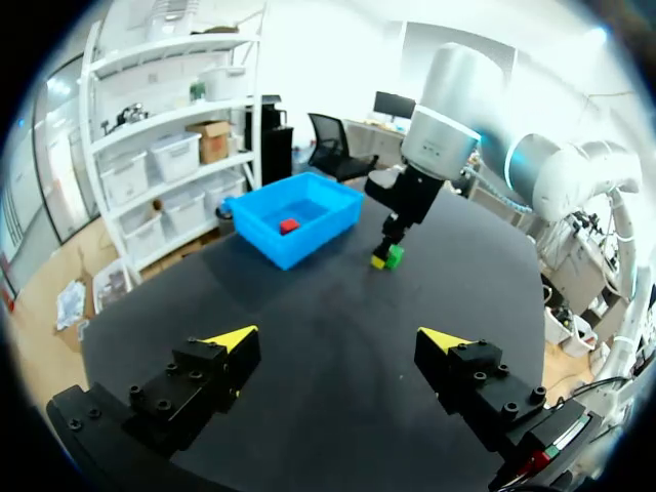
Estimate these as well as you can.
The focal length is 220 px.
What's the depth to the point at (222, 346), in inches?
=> 2.8
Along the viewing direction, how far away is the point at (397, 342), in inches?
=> 10.9
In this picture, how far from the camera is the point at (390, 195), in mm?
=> 310
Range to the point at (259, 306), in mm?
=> 292
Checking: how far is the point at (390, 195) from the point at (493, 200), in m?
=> 2.904
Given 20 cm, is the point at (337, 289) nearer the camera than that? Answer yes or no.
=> no
